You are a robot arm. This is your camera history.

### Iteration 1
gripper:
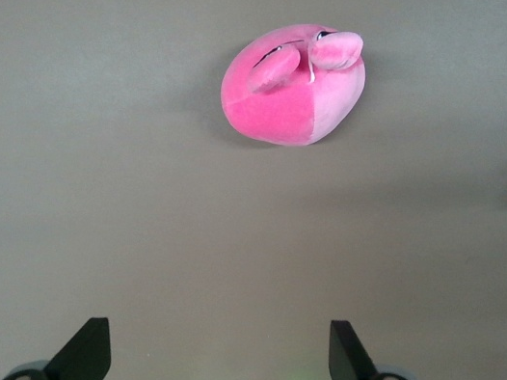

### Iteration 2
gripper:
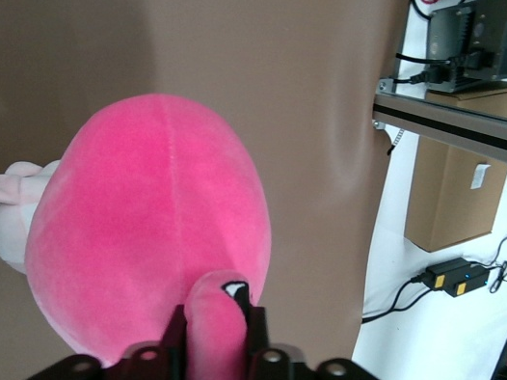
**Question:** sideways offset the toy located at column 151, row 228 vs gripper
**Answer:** 0.033 m to the left.

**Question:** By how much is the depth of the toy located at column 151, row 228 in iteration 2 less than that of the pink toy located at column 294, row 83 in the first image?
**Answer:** 0.259 m.

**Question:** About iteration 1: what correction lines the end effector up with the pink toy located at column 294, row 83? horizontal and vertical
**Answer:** 0.069 m to the right, then 0.177 m up.

